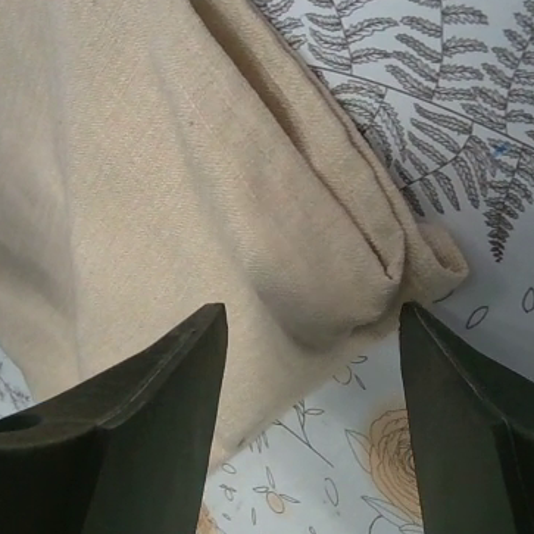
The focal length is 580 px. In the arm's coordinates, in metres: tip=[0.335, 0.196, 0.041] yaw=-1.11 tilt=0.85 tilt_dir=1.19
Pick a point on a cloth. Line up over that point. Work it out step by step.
Cloth: pixel (121, 159)
Going straight down, the gripper lands at: (329, 308)
Gap right in the image ≈ -0.092 m
Gap up in the image ≈ 0.032 m
Image right, in the arm's axes = (cos(yaw), sin(yaw)) = (cos(-1.11), sin(-1.11)) = (0.445, -0.896)
Image up, in the arm's axes = (-sin(yaw), cos(yaw)) = (0.896, 0.445)
Move = gap right * image right + gap up * image up = -0.092 * (0.445, -0.896) + 0.032 * (0.896, 0.445) = (-0.012, 0.097) m
Goal = tip + move = (0.335, 0.196) + (-0.012, 0.097) = (0.323, 0.293) m
Distance to move = sqrt((-0.012)^2 + 0.097^2) = 0.098 m
Lined up to begin with (within 0.02 m)? 0.098 >= 0.02, so no
